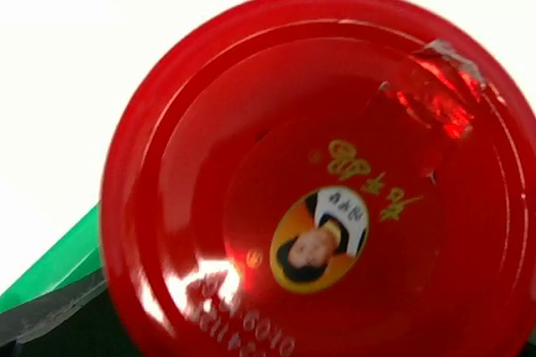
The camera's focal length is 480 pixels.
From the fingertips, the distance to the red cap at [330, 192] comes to 8.1 centimeters.
